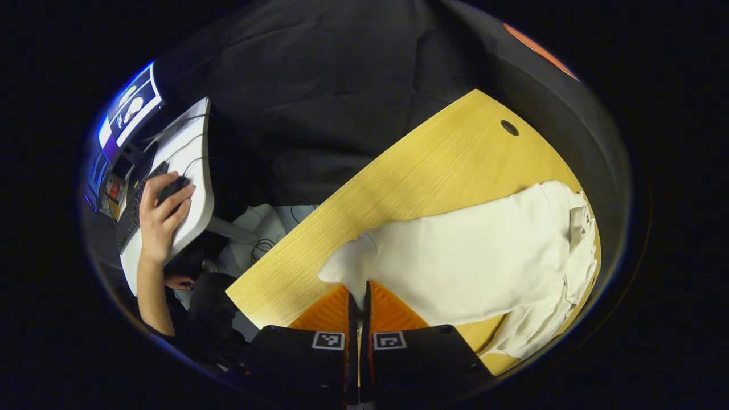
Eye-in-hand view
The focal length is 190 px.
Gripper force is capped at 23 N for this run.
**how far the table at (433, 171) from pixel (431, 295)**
17.9 cm

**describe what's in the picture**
A fisheye view of a gripper holding part of a cream cloth on a wood-look table, with a person's hand on a mouse at a white desk to the left.

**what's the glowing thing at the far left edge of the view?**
a computer monitor

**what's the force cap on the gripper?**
23 N

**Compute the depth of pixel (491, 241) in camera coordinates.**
19.1 cm

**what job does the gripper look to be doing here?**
It seems to be handling a cream cloth item on a table, possibly to fold or straighten it.

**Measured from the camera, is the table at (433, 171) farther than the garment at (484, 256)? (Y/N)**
Y

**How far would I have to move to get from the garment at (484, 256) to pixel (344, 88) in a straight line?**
59.8 cm

